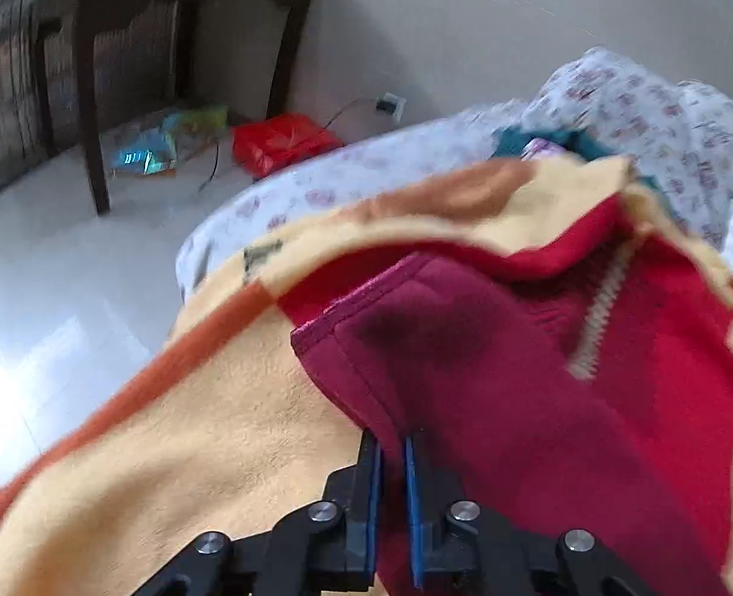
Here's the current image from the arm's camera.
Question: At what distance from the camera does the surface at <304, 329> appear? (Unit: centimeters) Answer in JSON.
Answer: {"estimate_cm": 12.9}

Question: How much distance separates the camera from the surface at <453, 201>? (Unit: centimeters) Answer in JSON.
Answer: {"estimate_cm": 21.4}

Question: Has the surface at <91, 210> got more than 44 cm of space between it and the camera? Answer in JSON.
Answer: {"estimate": true}

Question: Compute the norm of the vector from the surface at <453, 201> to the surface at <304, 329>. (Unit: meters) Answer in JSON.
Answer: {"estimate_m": 0.133}

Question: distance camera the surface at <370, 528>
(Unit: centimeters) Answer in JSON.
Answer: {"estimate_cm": 6.9}

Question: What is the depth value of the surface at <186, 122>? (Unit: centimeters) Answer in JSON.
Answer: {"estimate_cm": 115.9}

